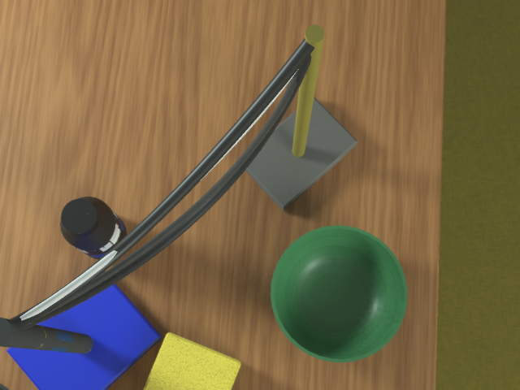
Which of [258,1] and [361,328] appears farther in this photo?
[258,1]

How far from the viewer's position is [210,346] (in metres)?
0.76

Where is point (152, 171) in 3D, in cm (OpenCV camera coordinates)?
(-10.5, -2.3, 79.6)

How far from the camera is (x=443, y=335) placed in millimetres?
1560

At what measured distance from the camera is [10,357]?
760mm

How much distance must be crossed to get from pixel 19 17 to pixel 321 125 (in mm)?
325

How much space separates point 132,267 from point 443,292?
1.05m

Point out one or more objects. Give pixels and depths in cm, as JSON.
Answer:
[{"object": "bowl", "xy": [339, 293], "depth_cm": 76.6}]

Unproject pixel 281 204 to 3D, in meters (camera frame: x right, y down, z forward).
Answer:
(0.020, 0.009, 0.773)

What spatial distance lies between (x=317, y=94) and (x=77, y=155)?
24.3 centimetres

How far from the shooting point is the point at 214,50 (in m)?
0.82

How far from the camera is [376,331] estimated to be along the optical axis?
741 millimetres

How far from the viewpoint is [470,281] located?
62.23 inches

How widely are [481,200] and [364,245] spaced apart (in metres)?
0.93

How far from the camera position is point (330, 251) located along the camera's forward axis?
765mm

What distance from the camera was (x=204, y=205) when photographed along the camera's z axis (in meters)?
0.67
